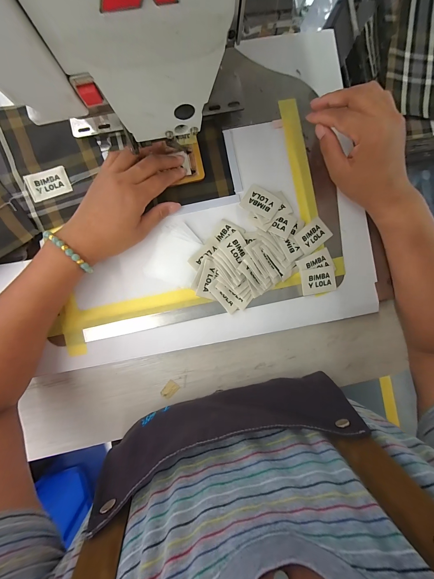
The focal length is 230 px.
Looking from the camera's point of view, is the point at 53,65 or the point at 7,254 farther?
the point at 7,254

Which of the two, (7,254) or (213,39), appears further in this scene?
(7,254)

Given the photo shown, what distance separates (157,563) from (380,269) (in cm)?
37.6

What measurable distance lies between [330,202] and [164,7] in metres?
0.269

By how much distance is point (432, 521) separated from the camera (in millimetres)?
151

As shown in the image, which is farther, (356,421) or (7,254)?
(7,254)

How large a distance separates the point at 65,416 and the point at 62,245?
24.1 centimetres

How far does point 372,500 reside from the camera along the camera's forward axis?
163mm

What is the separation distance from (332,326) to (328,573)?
0.813ft

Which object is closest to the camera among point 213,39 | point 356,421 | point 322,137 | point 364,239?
point 213,39

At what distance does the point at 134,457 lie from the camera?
0.730ft

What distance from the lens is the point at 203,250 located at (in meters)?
0.299

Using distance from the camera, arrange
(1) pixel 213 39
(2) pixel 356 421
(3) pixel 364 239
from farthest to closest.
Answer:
(3) pixel 364 239, (2) pixel 356 421, (1) pixel 213 39

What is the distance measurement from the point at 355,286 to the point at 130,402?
351 millimetres

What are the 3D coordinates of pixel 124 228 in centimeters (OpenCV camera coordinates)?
(-10.6, -6.9, 26.2)

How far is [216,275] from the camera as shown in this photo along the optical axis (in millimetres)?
301

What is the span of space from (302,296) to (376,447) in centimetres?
17.0

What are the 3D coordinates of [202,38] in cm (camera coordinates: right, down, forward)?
(-0.9, -15.1, 13.8)

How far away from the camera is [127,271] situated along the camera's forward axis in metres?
0.301

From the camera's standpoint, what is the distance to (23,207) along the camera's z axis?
0.289 meters

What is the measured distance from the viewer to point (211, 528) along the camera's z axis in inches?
6.55

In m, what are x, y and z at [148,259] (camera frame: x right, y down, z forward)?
(-0.090, -0.039, 0.301)

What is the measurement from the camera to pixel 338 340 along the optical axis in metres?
0.334
